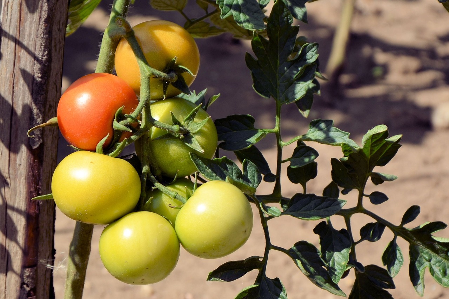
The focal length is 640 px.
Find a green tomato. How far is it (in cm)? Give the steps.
Location: (94, 187)
Edge pixels: (51, 182), (139, 192)
Apparent span = sqrt((139 - 51)**2 + (192 - 182)**2) = 89 px
Real span ~ 6.6 cm
Depth = focal length * real span / apparent span = 640 * 6.6 / 89 = 47.5 cm
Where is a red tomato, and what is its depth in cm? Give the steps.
Location: (93, 108)
Edge pixels: (65, 138), (121, 79)
Apparent span = sqrt((121 - 65)**2 + (138 - 79)**2) = 81 px
Real span ~ 6.3 cm
Depth = focal length * real span / apparent span = 640 * 6.3 / 81 = 49.8 cm
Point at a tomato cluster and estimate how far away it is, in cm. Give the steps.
Location: (170, 162)
Edge pixels: (120, 42), (168, 273)
Apparent span = sqrt((168 - 120)**2 + (273 - 42)**2) = 236 px
Real span ~ 18.0 cm
Depth = focal length * real span / apparent span = 640 * 18.0 / 236 = 48.8 cm
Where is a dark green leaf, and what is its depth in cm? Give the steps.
Location: (365, 158)
Edge pixels: (336, 182), (398, 135)
Apparent span = sqrt((398 - 336)**2 + (182 - 135)**2) = 78 px
Real span ~ 6.8 cm
Depth = focal length * real span / apparent span = 640 * 6.8 / 78 = 55.8 cm
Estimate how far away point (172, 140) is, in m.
0.510
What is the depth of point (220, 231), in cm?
47.5
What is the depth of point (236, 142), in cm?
54.7
